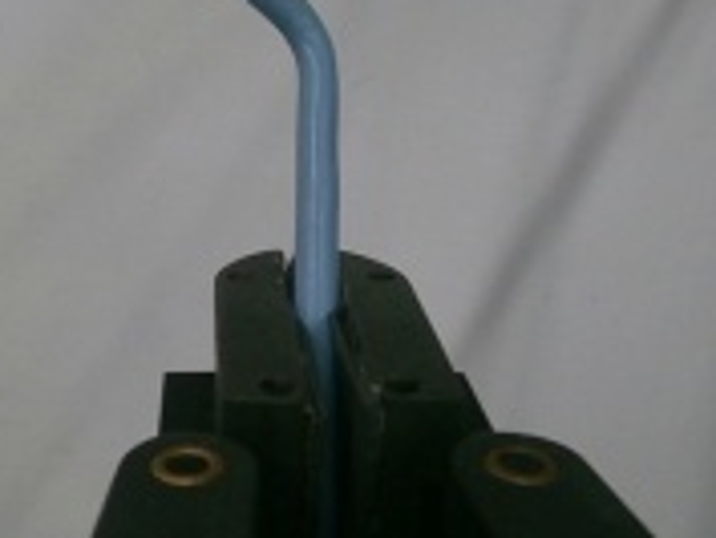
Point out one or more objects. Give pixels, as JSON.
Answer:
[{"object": "wire", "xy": [317, 131]}]

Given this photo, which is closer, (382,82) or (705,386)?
(705,386)

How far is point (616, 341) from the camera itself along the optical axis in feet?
0.69

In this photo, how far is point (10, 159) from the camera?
0.751 ft

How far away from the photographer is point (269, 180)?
22.7 cm

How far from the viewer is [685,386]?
0.681ft

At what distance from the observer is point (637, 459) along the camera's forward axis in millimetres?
202

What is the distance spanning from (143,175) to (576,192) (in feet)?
0.36

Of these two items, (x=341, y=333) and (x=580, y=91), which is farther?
(x=580, y=91)

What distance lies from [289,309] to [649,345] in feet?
0.45

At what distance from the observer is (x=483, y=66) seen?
24.0 centimetres

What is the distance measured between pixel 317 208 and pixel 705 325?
0.14 m

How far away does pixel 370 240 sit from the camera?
0.724 ft

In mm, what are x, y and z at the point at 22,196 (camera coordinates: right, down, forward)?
(-90, -20, 225)

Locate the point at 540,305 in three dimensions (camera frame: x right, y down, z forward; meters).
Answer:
(0.041, 0.009, 0.215)

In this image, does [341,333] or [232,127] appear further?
[232,127]

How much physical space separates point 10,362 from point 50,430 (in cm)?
2.1

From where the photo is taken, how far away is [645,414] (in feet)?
0.67
